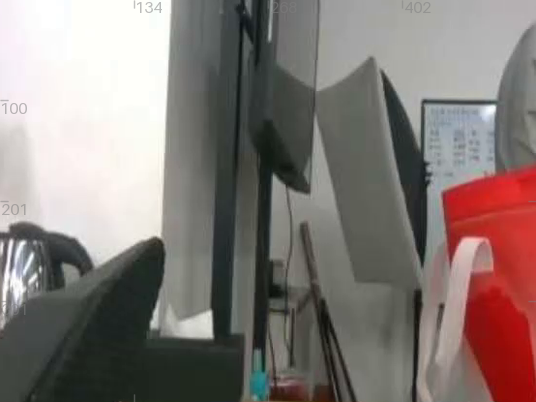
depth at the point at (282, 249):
2.98 m
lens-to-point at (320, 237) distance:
3.03 m
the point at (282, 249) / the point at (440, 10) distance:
1.50 m
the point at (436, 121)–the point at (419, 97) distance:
0.39 m
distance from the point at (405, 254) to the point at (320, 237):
1.26 m
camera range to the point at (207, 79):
1.20 m
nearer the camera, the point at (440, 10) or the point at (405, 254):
the point at (405, 254)
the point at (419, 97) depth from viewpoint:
2.94 m
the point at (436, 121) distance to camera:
2.58 m
